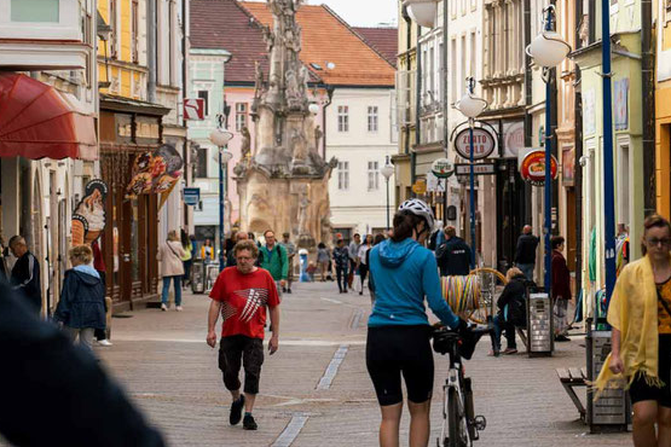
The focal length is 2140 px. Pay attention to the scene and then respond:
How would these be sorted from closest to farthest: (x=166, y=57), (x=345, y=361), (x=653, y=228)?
(x=653, y=228), (x=345, y=361), (x=166, y=57)

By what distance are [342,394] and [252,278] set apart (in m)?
4.86

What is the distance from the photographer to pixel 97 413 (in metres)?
3.46

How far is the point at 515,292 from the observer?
30332mm

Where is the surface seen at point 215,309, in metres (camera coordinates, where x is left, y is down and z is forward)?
(1.05, 0.76, 18.73)

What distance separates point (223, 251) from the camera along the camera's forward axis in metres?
59.7

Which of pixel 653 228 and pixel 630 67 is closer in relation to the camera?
pixel 653 228

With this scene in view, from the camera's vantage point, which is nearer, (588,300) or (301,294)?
(588,300)

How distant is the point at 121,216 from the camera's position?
4714cm

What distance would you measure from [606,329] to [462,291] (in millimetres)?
5837

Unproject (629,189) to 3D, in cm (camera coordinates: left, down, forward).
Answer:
(-464, -55, 3413)

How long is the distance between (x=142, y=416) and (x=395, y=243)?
982cm

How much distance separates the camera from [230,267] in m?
18.9

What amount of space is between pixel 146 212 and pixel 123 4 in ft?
18.0

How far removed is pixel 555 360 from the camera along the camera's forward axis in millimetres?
28957

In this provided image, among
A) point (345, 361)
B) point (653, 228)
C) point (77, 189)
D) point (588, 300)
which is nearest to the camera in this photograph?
point (653, 228)

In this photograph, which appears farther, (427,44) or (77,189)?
(427,44)

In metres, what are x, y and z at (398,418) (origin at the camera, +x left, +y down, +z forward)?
(-0.39, 1.21, 13.32)

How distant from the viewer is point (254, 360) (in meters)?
19.0

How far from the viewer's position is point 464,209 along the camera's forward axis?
6342 centimetres

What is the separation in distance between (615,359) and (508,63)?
4581cm

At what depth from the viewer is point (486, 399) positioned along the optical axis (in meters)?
22.1

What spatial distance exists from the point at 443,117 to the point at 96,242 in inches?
1282
